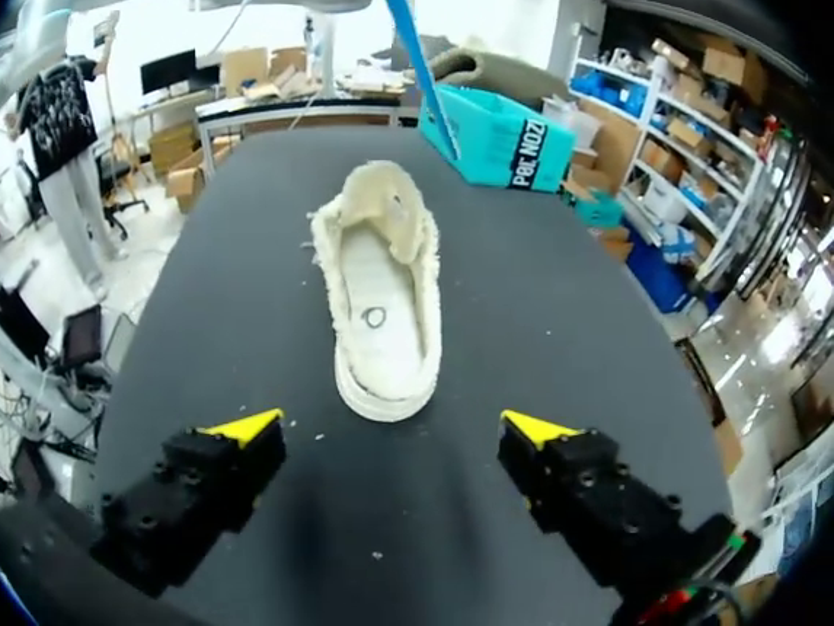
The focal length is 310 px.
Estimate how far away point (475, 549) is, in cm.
15.3
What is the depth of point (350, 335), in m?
0.20
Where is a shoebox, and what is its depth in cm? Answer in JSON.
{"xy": [514, 131], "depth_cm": 44.3}
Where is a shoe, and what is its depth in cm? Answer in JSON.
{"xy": [383, 299], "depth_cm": 27.1}
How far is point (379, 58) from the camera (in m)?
2.38
